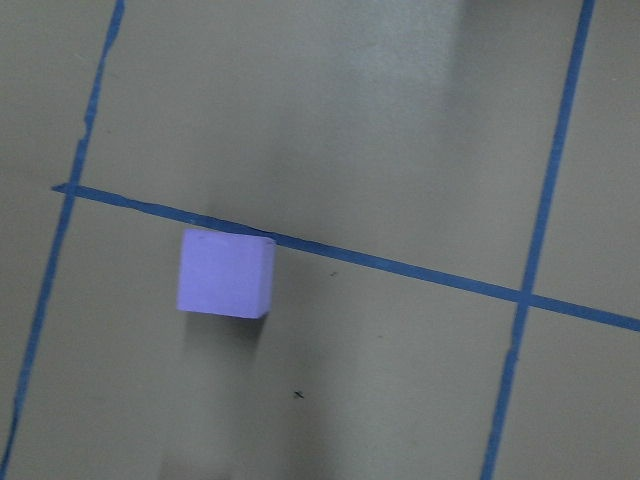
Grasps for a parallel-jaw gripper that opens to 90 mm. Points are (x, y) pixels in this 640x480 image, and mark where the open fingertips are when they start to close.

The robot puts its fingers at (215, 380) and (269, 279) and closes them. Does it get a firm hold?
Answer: No

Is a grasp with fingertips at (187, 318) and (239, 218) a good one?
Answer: Yes

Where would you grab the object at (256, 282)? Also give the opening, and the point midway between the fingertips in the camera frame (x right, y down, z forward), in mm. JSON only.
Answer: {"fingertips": [[179, 262], [282, 277]], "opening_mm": 83, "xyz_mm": [-72, 25, 367]}

